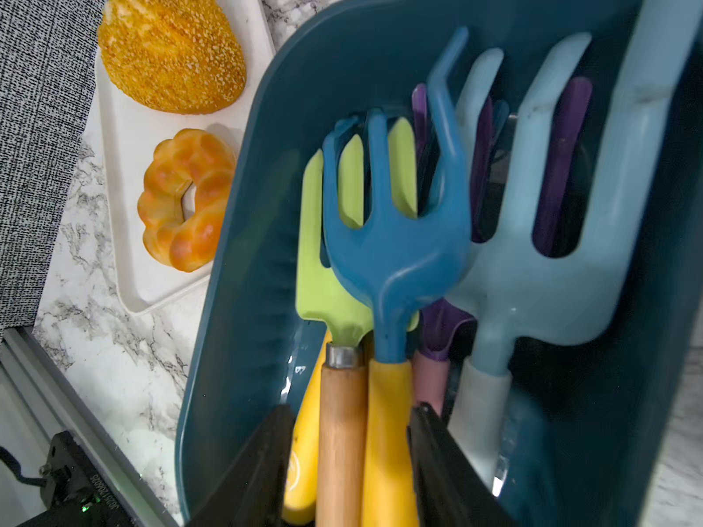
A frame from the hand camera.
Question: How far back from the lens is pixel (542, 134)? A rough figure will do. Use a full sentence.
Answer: Looking through the camera, pixel (542, 134) is about 0.10 m away.

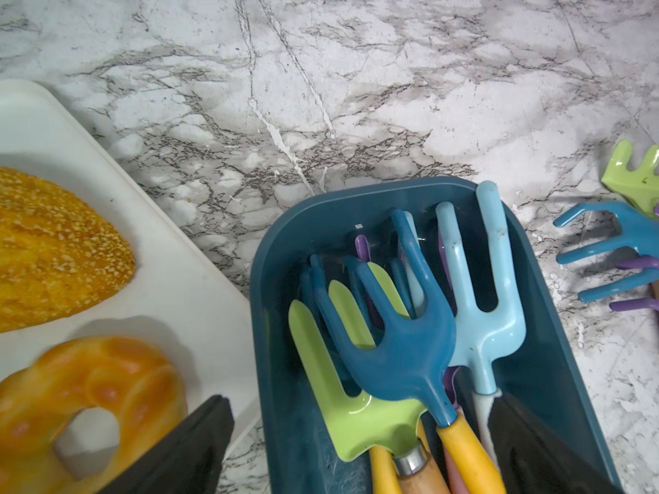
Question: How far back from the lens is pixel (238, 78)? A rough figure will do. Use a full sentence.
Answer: Looking through the camera, pixel (238, 78) is about 0.26 m away.

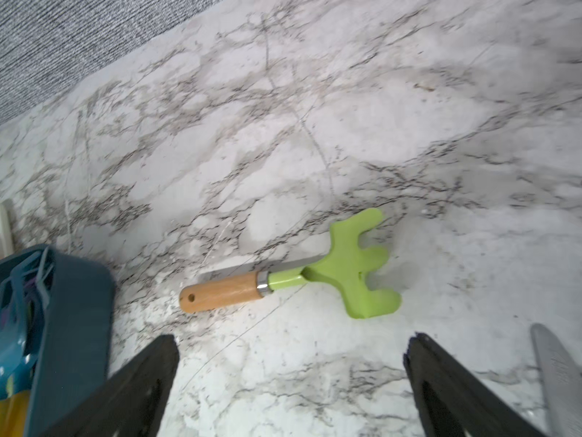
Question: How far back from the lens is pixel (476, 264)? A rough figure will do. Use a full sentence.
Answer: Looking through the camera, pixel (476, 264) is about 0.17 m away.

